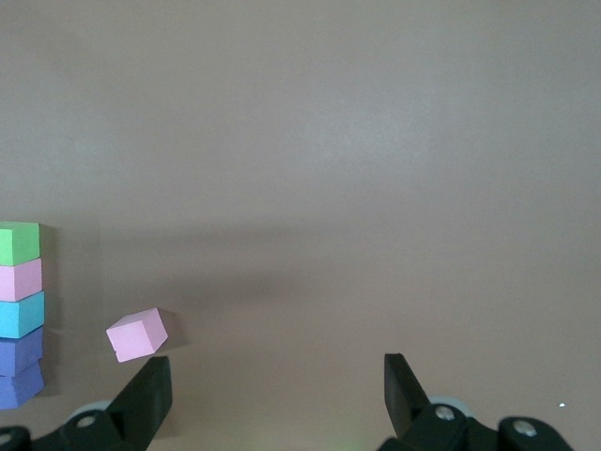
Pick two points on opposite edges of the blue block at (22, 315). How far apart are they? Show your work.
True span ≈ 6.2 cm
Opposite edges: (22, 300), (22, 336)
Span in pixels = 336 − 300 = 36 px
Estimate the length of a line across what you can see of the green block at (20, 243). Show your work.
True span ≈ 6.8 cm
Opposite edges: (20, 223), (20, 263)
Span in pixels = 263 − 223 = 40 px
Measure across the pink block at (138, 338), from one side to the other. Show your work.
True span ≈ 7.5 cm
Opposite edges: (129, 314), (145, 355)
Span in pixels = √((145 − 129)² + (355 − 314)²) = 44 px
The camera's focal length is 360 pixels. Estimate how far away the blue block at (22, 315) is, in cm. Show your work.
Distance from the camera = focal length × true span / span in pixels = 360 × 6.2 / 36 = 62.0 cm
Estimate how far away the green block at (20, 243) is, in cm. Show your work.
Distance from the camera = focal length × true span / span in pixels = 360 × 6.8 / 40 = 61.2 cm
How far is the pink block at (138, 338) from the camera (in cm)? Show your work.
Distance from the camera = focal length × true span / span in pixels = 360 × 7.5 / 44 = 61.4 cm
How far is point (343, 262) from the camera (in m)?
0.626
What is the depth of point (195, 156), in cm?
60.4
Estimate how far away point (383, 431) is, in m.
0.673
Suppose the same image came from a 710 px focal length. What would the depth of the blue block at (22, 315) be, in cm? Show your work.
Distance from the camera = focal length × true span / span in pixels = 710 × 6.2 / 36 = 122.3 cm
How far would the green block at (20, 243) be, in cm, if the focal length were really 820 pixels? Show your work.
Distance from the camera = focal length × true span / span in pixels = 820 × 6.8 / 40 = 139.4 cm
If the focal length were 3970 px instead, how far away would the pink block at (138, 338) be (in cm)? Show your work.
Distance from the camera = focal length × true span / span in pixels = 3970 × 7.5 / 44 = 676.7 cm
